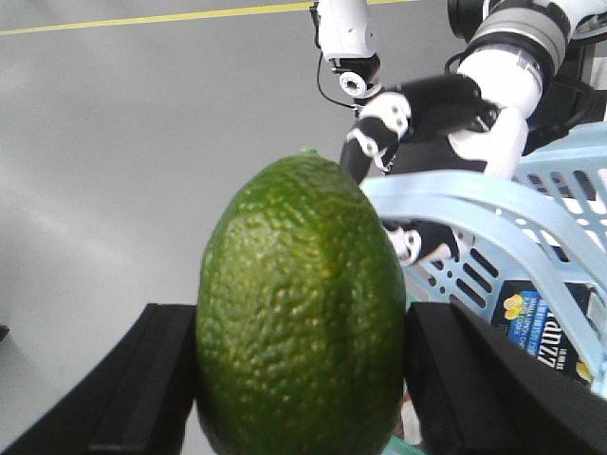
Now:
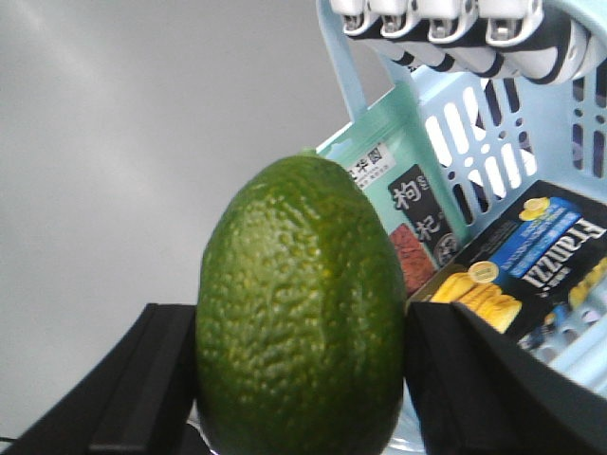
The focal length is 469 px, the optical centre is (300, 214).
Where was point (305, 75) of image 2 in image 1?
hidden
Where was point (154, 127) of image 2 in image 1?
[191, 287]
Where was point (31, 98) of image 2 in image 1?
[78, 302]
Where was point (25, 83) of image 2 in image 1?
[69, 292]
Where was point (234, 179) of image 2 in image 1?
hidden
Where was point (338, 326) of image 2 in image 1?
moved
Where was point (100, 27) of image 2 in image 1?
[119, 219]
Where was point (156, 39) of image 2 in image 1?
[169, 211]
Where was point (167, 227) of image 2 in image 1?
hidden
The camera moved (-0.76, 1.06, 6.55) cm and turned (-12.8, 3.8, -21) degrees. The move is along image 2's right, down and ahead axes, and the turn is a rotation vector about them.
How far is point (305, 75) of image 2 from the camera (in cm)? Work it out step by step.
In image 1: hidden, so can't triangulate
Estimated depth: about 143.9 cm
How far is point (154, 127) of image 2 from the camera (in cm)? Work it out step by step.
In image 1: (191, 287)
Lens distortion: small
Corrected for the turn = (191, 287) rotated by (12.8, -3.8, 21) degrees = (158, 134)
Parallax in y = 134 - 127 = 7 px, too small to triangulate
Estimated depth: about 145.8 cm
